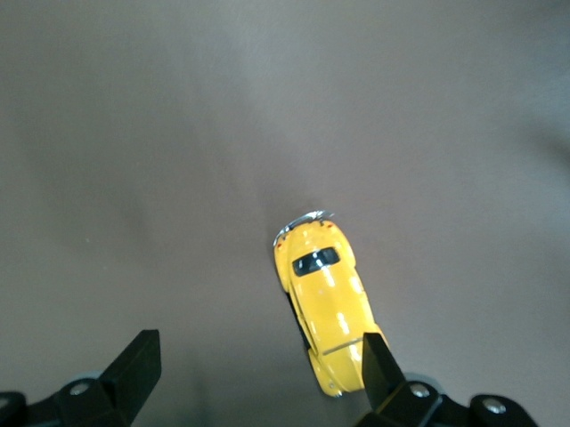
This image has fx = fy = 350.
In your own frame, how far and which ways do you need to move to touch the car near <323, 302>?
32 mm to the right / 6 mm up / 33 mm forward
